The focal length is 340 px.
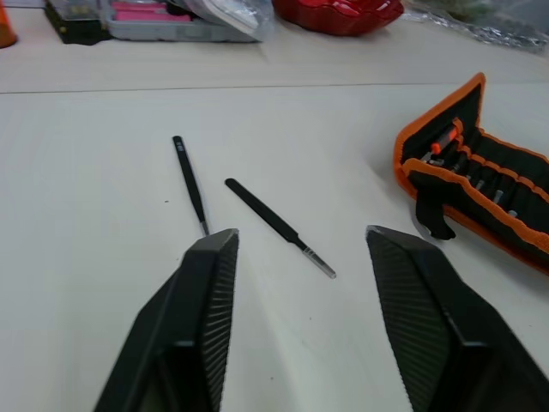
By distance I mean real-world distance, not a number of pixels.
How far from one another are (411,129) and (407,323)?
245 mm

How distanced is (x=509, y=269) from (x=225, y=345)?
24.1 cm

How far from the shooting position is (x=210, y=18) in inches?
15.37

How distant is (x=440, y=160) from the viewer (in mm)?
298

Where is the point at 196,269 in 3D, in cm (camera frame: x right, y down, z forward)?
(-1.6, 1.3, 6.9)

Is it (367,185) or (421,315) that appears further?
(367,185)

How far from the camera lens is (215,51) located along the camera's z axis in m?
0.439

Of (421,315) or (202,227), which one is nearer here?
(421,315)

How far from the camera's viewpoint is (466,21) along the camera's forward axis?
0.640 meters

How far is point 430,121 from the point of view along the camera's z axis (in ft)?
0.971

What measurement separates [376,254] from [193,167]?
20.2cm

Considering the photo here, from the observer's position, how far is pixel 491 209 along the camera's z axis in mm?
232

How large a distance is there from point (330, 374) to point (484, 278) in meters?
0.133

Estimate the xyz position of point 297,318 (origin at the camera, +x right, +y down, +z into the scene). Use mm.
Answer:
(13, 64, 191)

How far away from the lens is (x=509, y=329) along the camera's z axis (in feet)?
0.196

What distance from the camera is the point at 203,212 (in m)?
0.234

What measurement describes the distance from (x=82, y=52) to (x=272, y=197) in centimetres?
31.5

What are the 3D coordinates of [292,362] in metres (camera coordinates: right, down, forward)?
(0.009, 0.082, 0.174)

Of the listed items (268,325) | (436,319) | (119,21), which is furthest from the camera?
(119,21)

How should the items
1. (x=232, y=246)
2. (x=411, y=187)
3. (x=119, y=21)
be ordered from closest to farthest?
(x=232, y=246) < (x=411, y=187) < (x=119, y=21)

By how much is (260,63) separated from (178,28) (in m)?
0.105

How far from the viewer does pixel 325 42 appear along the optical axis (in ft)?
1.676

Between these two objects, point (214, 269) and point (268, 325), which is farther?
point (268, 325)
